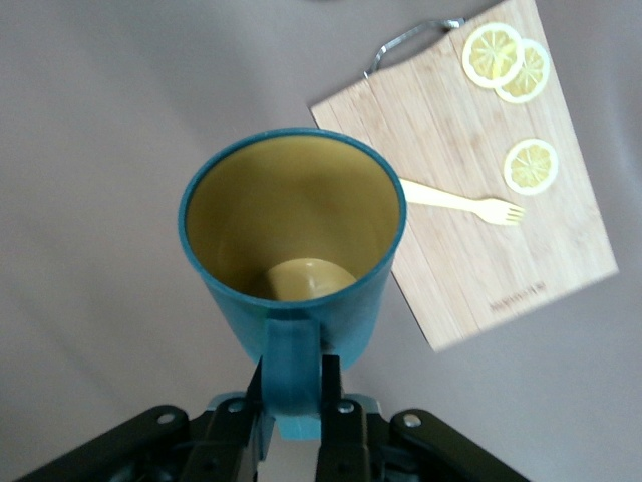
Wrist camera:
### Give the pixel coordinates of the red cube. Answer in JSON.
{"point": null}

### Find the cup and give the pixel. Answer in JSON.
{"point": [293, 242]}

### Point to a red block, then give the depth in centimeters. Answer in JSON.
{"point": null, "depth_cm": null}

